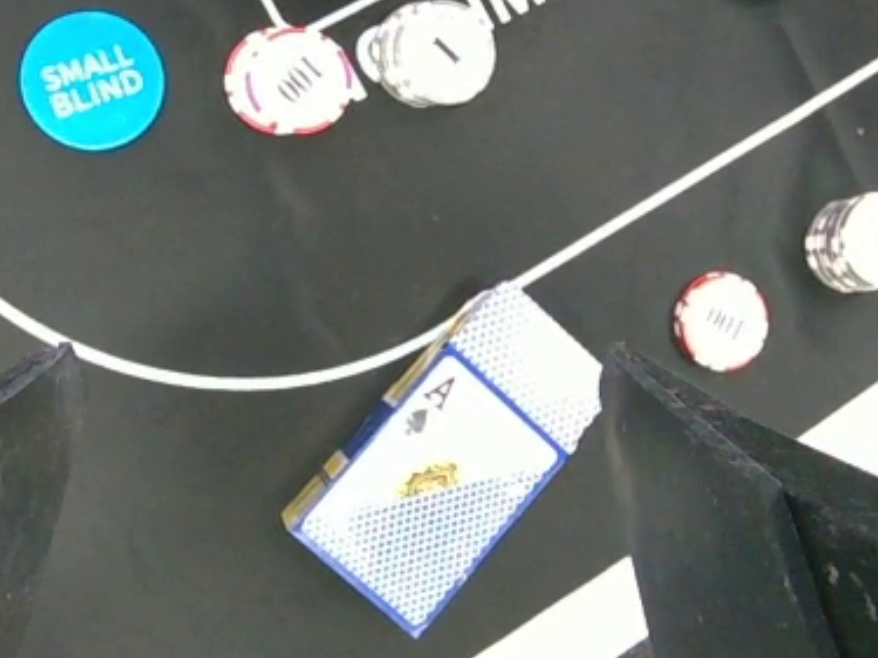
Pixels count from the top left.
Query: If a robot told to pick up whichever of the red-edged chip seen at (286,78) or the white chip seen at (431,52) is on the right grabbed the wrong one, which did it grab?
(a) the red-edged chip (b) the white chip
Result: (a) the red-edged chip
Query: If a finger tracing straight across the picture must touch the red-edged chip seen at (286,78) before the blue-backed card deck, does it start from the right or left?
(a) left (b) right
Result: (a) left
